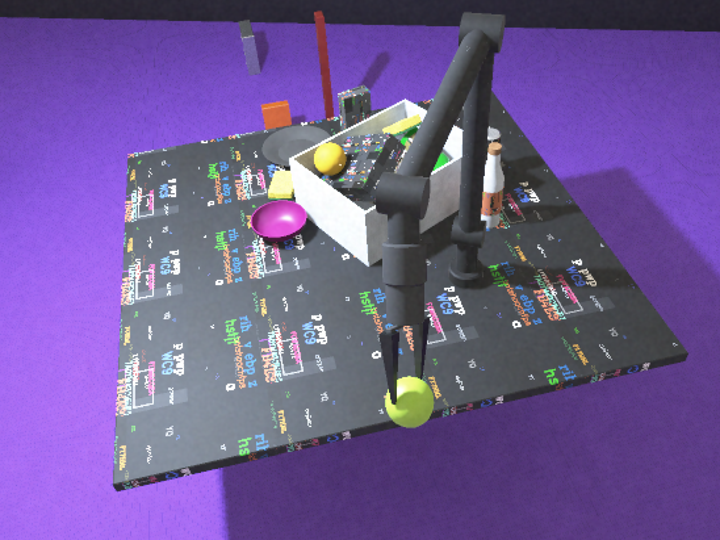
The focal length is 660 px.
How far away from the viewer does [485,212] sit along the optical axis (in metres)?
1.67

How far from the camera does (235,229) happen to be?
1.76m

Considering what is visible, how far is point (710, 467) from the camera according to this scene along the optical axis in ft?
6.48

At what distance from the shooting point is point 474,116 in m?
1.23

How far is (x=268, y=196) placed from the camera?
1.83 m

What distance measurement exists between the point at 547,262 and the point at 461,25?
0.69m

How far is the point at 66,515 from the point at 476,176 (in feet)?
5.18

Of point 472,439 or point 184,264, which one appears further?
point 472,439

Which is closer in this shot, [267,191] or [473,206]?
[473,206]

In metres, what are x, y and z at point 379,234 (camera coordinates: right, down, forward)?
(0.046, -0.085, 1.586)

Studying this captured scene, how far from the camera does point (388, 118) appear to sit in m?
1.83

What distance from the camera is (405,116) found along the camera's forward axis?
73.81 inches

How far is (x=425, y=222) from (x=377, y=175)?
0.589 feet

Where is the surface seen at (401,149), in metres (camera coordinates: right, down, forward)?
(0.103, -0.302, 1.653)

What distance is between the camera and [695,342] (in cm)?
229.2

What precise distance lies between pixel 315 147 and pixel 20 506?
1.42 m

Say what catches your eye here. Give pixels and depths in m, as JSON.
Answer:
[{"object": "bottle", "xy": [493, 187], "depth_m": 1.608}, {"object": "box", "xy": [354, 107], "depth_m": 1.919}, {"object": "plate", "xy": [292, 142], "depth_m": 2.024}, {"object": "sponge", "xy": [281, 185], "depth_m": 1.837}]

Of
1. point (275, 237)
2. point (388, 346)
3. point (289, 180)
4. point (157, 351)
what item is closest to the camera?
point (388, 346)
